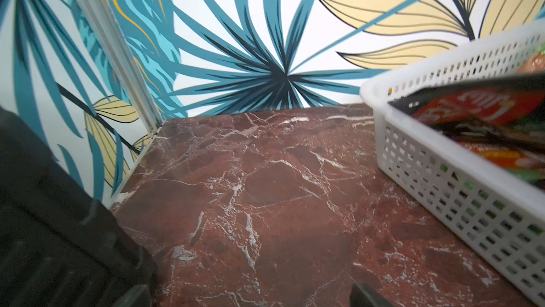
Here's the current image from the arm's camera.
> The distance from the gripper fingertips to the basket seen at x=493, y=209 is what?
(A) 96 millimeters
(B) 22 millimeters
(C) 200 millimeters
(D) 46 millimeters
(C) 200 millimeters
